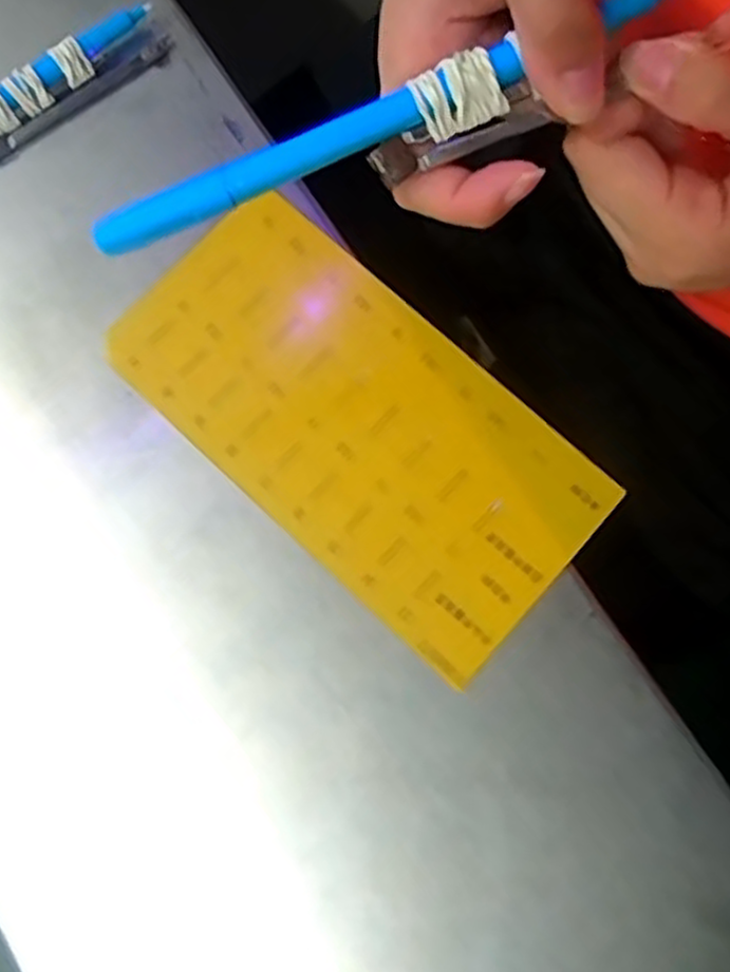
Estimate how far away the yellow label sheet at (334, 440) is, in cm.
30.5
